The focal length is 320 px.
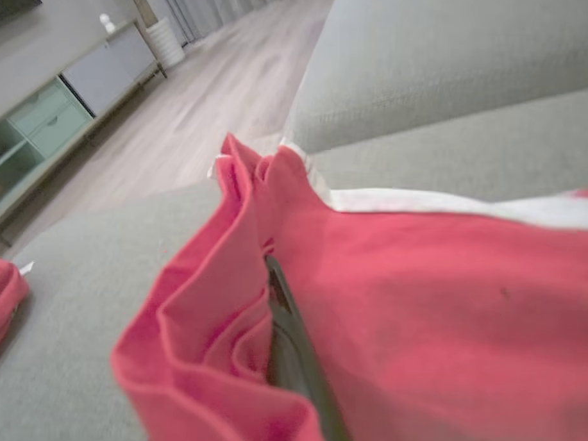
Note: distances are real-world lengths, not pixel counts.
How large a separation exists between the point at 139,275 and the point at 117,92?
7.919ft

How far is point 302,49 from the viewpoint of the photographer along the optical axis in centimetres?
171.7

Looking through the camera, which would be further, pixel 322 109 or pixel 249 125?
pixel 249 125

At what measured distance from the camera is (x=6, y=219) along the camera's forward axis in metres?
1.702

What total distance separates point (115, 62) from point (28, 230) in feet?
4.424

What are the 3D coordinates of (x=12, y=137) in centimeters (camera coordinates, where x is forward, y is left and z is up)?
(156.5, 155.6, 47.2)

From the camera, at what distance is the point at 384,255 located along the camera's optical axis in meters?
0.140

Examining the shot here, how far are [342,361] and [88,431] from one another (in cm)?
14.7

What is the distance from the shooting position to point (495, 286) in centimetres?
11.6

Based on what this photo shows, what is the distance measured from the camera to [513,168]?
0.186 metres

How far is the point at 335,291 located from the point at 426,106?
312mm

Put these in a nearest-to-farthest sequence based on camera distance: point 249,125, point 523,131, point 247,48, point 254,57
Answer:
1. point 523,131
2. point 249,125
3. point 254,57
4. point 247,48

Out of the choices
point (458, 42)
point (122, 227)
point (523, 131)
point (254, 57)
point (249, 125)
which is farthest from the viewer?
point (254, 57)

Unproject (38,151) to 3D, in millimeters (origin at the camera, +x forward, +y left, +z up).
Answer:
(1625, 1442, 400)

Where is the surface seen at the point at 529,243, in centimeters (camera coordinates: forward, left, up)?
(12.5, -8.4, -0.9)

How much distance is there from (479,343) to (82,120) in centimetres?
238.5

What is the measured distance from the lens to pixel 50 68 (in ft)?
6.714

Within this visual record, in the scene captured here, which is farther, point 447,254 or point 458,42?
point 458,42

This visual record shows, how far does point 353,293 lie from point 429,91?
0.316 metres

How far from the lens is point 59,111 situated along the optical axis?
1764mm

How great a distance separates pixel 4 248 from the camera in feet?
4.862

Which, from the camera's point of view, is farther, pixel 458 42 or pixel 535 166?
pixel 458 42

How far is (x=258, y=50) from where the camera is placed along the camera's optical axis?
2070mm
